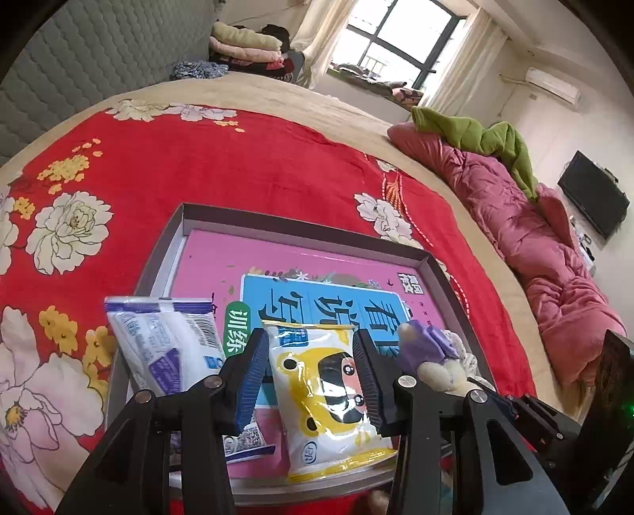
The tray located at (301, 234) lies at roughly 25.2 centimetres from the camera.
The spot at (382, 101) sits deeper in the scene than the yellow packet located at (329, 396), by 207.7 centimetres.
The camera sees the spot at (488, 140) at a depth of 72.4 centimetres.
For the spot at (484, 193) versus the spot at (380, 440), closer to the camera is the spot at (380, 440).
